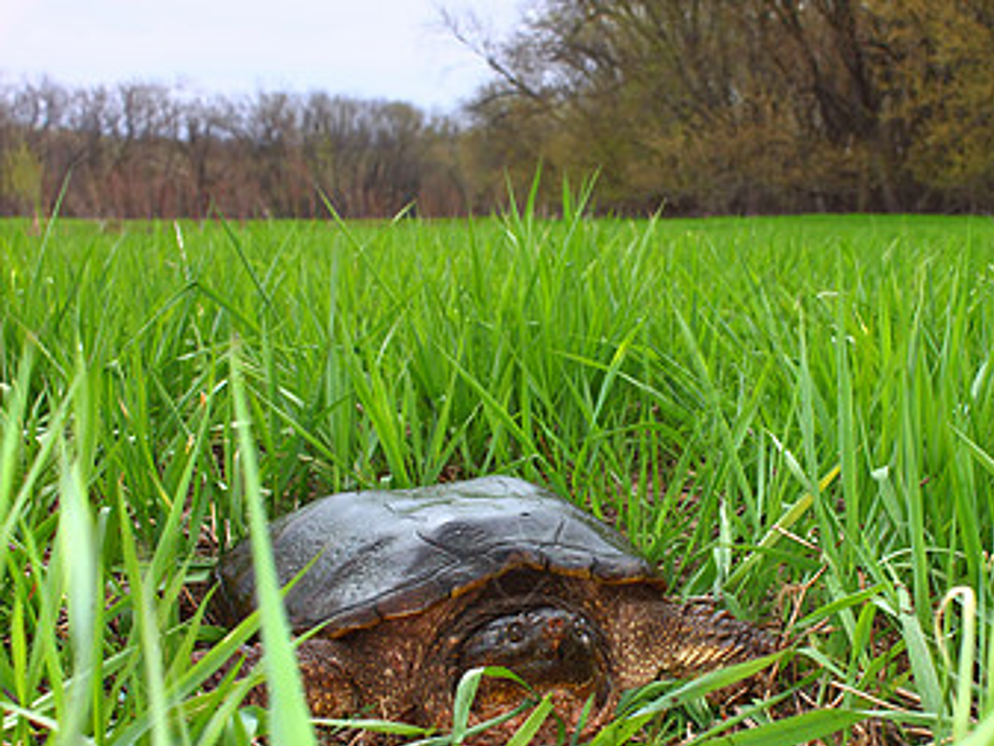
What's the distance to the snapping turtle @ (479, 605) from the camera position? Looks like 35 inches.
